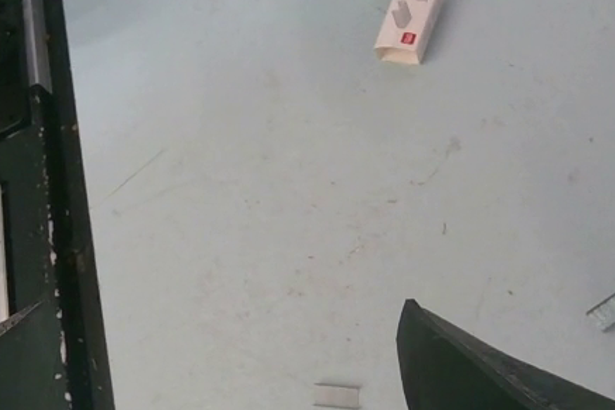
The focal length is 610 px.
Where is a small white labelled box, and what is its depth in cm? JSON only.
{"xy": [414, 6], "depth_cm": 40.6}
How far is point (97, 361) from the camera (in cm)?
44.6
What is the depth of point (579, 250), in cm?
33.7
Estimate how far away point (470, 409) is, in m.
0.105
